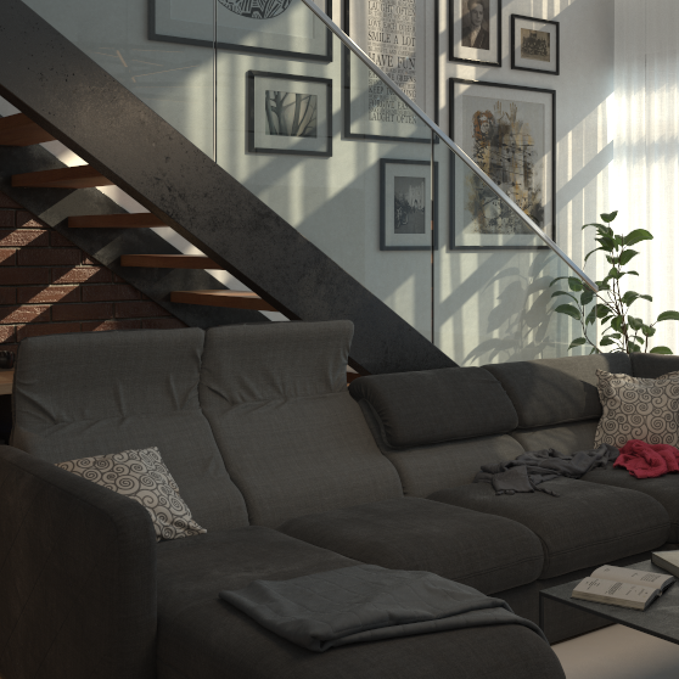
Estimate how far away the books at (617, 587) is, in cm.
290.6
